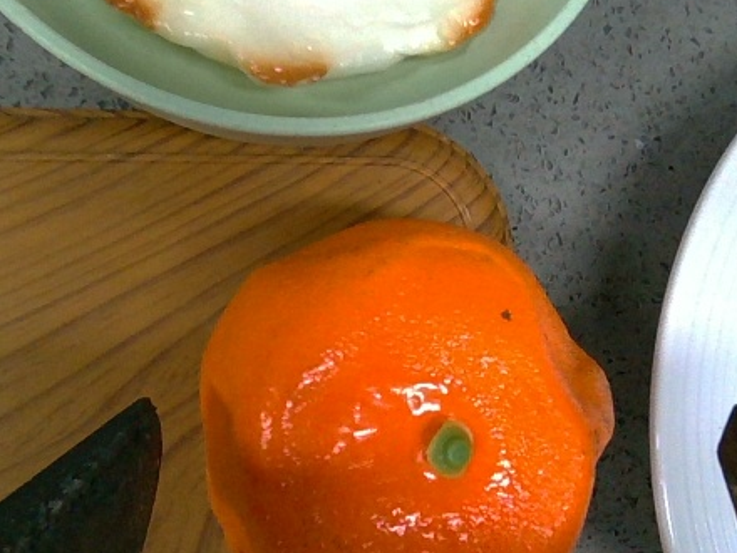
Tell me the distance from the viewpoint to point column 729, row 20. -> 7.9 in
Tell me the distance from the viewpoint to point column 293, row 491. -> 3.6 in
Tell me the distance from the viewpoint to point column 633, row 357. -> 7.0 in
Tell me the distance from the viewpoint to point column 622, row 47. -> 7.6 in
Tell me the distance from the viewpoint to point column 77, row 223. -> 5.7 in
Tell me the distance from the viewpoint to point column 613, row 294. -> 7.0 in
